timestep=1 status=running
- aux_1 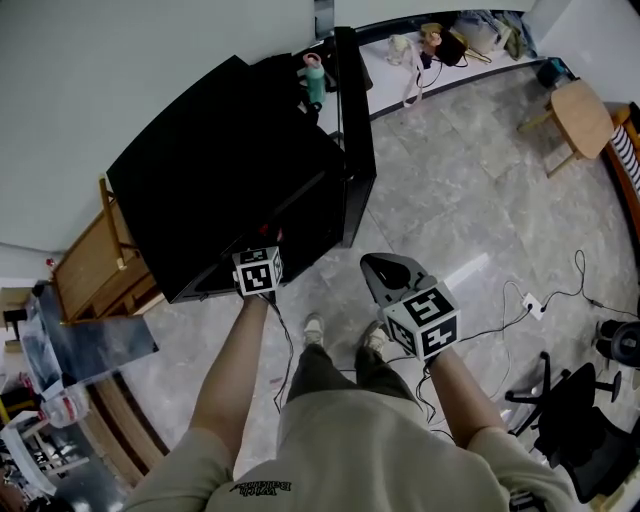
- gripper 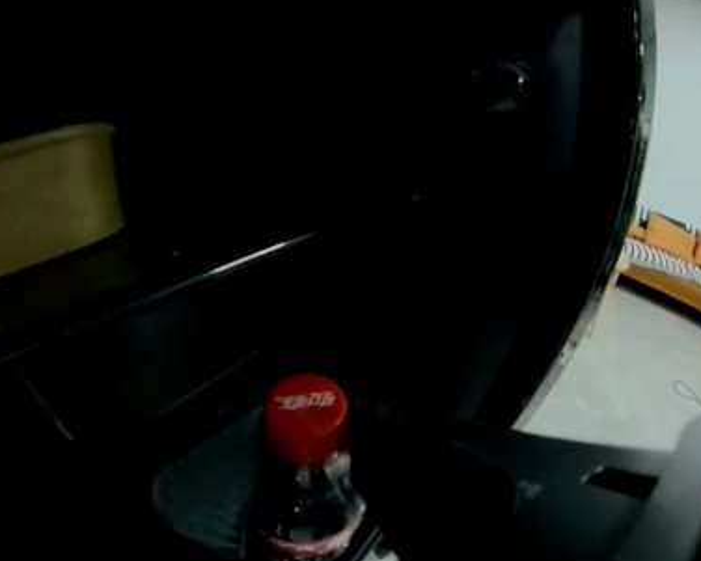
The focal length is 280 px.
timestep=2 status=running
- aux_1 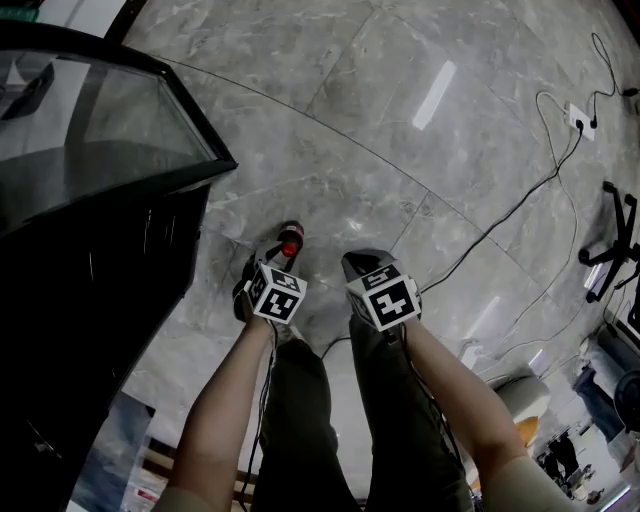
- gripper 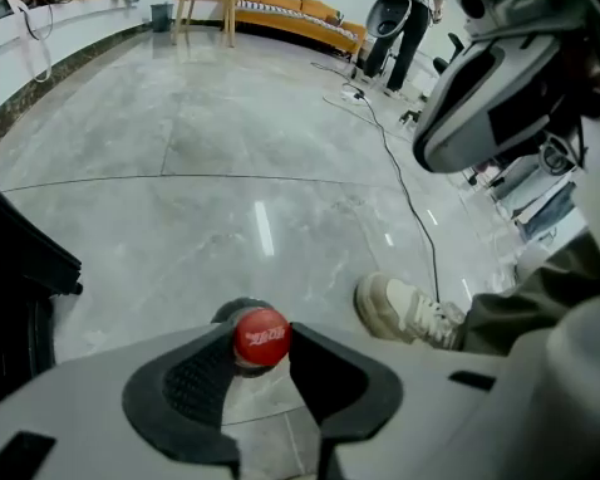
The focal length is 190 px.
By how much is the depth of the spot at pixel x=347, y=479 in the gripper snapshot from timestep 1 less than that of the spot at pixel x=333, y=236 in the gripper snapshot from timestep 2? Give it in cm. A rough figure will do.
29

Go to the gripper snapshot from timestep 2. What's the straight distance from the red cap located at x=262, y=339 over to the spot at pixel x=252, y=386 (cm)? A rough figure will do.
18

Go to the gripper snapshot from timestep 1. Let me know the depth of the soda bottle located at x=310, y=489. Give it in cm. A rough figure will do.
9

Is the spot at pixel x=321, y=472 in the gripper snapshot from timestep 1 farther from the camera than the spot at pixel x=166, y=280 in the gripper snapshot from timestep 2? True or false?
false

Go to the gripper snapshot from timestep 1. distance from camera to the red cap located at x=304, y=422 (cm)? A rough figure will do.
10

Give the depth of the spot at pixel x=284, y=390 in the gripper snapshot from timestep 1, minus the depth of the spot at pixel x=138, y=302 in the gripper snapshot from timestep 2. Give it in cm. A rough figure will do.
-9

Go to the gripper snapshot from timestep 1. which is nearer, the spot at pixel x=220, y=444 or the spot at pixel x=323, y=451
spot at pixel x=220, y=444

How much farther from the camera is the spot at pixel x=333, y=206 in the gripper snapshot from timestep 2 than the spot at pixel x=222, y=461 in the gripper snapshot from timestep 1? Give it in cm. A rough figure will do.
35

